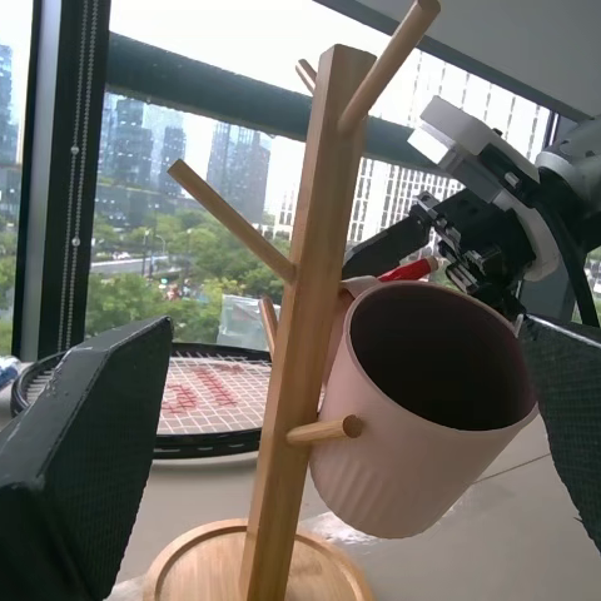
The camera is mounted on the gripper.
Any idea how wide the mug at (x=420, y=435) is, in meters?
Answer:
0.071
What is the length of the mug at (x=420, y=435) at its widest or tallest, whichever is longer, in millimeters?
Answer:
107
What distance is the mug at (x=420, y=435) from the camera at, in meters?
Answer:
0.163
